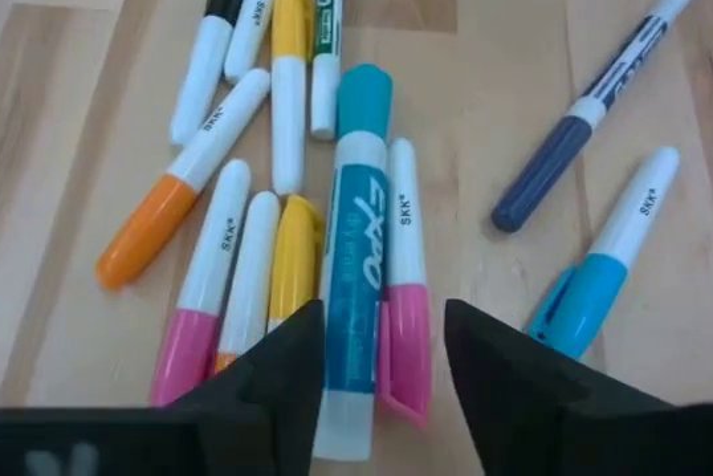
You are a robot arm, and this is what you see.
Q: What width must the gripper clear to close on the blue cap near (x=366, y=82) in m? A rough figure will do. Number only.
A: 0.02
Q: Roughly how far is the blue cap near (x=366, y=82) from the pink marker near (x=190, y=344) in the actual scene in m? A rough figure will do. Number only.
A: 0.10
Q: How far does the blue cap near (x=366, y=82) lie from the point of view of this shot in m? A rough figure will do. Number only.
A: 0.14
